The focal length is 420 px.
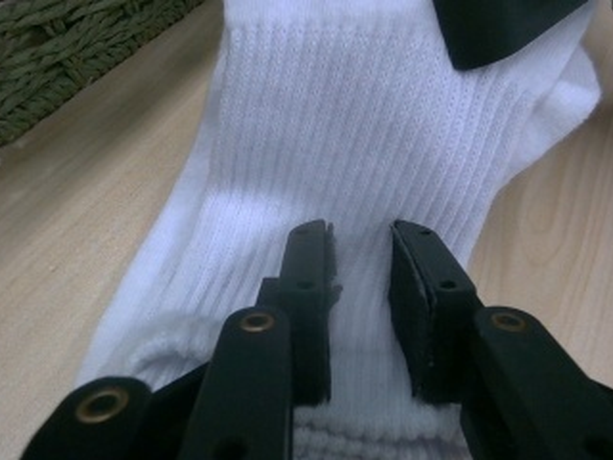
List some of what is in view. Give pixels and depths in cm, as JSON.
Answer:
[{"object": "sock", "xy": [345, 123], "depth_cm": 9.5}]

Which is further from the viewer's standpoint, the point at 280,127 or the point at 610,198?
the point at 610,198

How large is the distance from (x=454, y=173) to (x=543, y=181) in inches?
3.31

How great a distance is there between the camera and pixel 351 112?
94mm

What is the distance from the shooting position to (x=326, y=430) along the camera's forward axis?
0.265 feet

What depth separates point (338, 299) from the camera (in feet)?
0.317

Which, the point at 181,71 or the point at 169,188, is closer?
the point at 169,188

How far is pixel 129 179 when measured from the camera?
12.3cm

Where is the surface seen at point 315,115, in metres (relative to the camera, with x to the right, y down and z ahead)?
(0.002, -0.026, 0.095)

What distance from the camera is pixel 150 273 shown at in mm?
95

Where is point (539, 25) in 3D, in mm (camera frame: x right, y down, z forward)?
(43, -38, 75)

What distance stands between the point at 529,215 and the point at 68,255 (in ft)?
0.486

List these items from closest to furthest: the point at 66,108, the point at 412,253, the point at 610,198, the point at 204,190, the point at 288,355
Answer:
the point at 288,355 < the point at 412,253 < the point at 204,190 < the point at 66,108 < the point at 610,198

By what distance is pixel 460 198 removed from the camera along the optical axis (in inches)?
3.84

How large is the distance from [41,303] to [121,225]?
0.089 feet

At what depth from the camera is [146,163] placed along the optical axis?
12.6 cm

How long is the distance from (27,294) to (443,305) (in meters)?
0.097

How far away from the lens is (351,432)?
81mm
